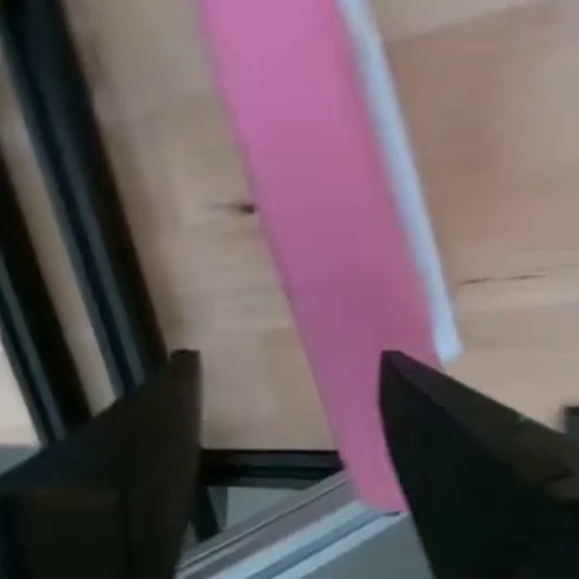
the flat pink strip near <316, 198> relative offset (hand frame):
right: 0.6 centimetres; up: 3.2 centimetres; forward: 2.9 centimetres
